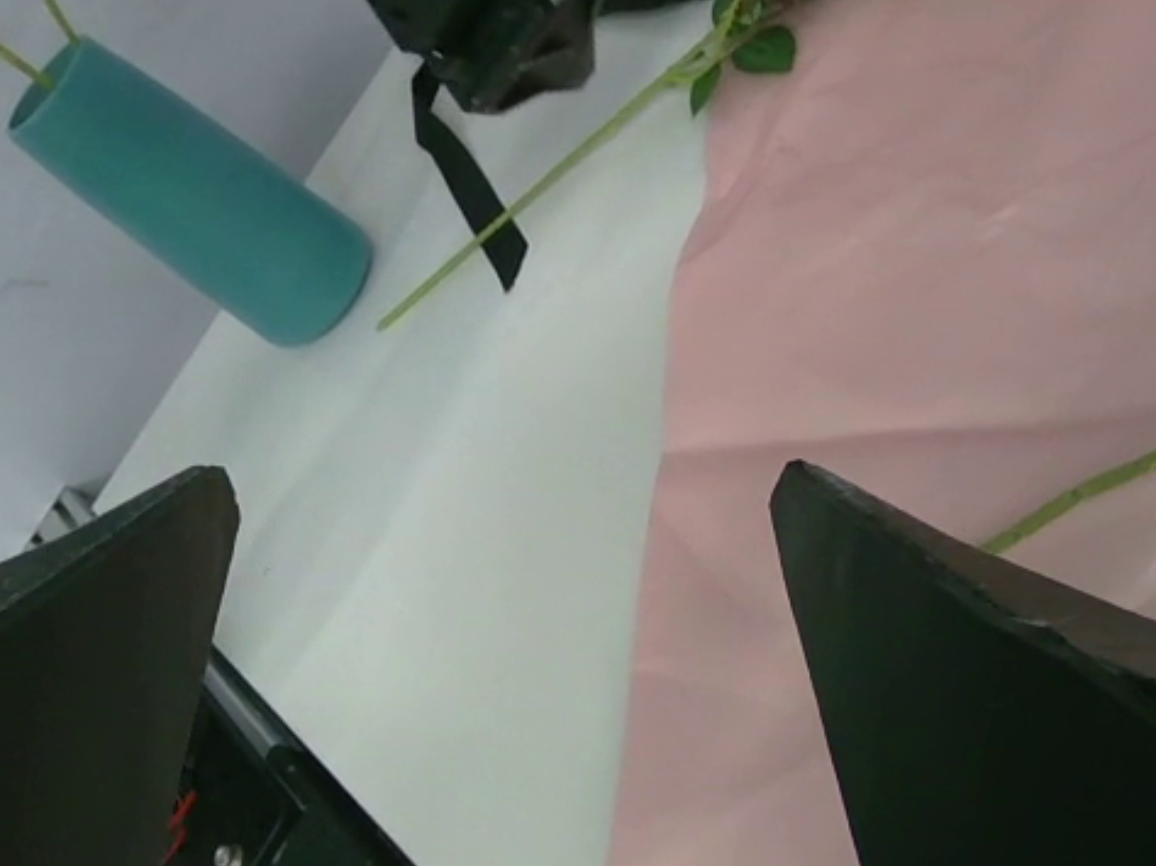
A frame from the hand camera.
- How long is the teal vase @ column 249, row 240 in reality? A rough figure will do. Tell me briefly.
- around 21 centimeters
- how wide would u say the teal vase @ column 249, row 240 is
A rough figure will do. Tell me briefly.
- Around 8 centimeters across.
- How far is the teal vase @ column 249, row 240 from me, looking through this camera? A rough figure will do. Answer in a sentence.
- The camera is 57 centimeters from the teal vase @ column 249, row 240.
